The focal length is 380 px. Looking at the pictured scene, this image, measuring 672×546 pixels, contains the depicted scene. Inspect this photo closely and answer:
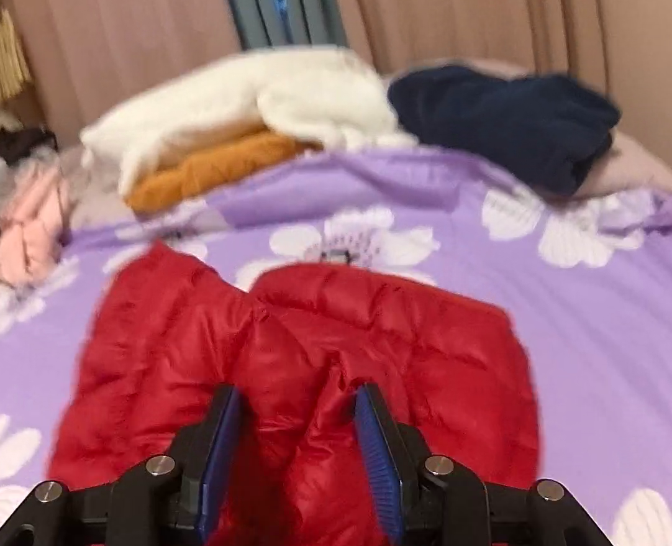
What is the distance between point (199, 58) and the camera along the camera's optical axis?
1044mm

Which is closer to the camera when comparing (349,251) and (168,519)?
(168,519)

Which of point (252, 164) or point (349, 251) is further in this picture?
point (252, 164)

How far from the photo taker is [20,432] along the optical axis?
0.817 feet

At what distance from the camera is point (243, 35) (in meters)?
0.997

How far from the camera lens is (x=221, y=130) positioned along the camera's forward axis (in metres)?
0.493

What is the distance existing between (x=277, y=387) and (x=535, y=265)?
11.44 inches

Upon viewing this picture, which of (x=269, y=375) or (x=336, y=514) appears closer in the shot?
(x=336, y=514)

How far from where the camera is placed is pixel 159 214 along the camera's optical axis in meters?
0.516

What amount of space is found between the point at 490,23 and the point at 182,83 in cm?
89.5

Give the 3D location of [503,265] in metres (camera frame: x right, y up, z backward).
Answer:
(0.155, 0.008, -0.331)

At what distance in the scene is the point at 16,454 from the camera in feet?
0.742

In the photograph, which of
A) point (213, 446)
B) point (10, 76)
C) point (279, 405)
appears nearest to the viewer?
point (213, 446)

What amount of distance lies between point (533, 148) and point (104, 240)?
634mm

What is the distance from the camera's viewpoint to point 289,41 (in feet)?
3.264

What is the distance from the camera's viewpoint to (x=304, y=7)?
921 millimetres

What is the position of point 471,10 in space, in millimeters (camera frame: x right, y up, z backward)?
(408, 756, -866)

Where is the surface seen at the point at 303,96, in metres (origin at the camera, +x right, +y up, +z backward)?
(-0.040, 0.243, -0.488)

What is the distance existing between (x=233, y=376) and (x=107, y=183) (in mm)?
728

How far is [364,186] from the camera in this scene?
0.446 metres

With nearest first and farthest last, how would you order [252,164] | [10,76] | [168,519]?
[168,519] < [252,164] < [10,76]

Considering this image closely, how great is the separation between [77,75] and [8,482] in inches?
56.44

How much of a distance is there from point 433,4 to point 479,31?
6.00 inches
